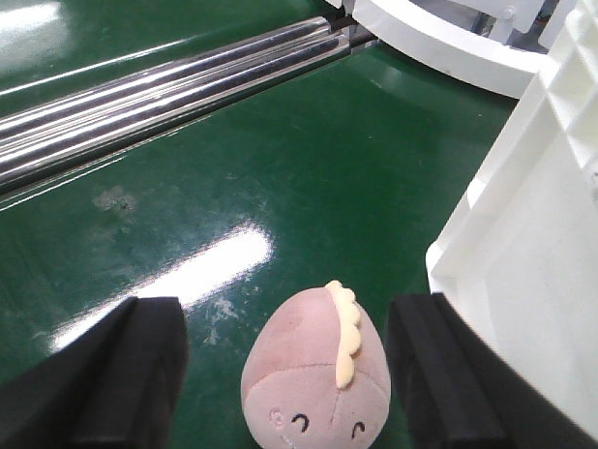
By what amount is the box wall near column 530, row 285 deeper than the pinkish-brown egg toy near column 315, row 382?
That's about 38 millimetres.
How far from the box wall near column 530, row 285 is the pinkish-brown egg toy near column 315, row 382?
Straight line: 126 millimetres.
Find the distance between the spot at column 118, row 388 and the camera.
About 81 millimetres from the camera.
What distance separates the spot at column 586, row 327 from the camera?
Around 208 millimetres.
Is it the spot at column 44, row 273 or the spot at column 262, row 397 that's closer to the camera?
Going with the spot at column 262, row 397.
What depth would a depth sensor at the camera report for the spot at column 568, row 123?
That's 213 millimetres.
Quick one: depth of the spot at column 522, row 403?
I'd estimate 76 millimetres.
